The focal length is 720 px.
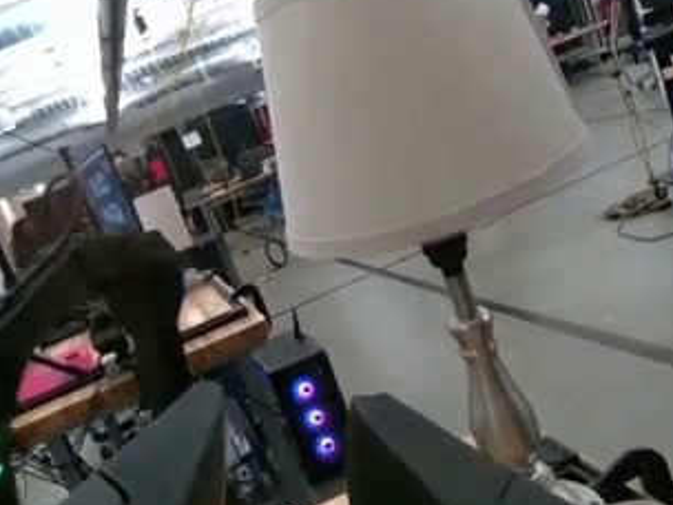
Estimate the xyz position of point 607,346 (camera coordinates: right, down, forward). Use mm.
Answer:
(1072, 383, 3061)

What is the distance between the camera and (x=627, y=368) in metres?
2.83

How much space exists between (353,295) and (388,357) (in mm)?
1391

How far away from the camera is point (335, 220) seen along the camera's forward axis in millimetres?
547

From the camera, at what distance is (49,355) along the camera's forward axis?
7.236ft

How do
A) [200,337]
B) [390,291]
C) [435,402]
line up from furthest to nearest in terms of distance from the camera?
[390,291], [435,402], [200,337]

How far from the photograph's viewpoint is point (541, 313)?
3.63 meters

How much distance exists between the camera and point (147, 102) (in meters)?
5.35

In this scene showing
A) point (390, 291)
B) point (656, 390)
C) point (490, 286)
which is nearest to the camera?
point (656, 390)

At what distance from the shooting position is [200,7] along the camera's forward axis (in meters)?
5.35

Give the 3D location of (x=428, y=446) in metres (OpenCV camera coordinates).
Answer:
(0.010, 0.022, 0.082)

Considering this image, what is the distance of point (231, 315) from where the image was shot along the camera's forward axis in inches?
82.65

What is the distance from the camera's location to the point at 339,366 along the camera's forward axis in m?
3.84

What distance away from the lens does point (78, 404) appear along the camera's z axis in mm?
1817

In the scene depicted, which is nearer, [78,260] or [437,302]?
[78,260]

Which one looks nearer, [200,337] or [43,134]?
[200,337]

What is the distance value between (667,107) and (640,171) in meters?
1.54

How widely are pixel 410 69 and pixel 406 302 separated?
4.08 meters

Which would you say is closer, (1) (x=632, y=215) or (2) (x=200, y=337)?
(2) (x=200, y=337)

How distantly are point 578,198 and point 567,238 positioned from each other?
0.88 m

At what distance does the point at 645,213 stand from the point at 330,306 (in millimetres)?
2003

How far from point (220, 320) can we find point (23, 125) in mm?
3701

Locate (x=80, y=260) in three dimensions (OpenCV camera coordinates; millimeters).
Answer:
(-224, 6, 605)
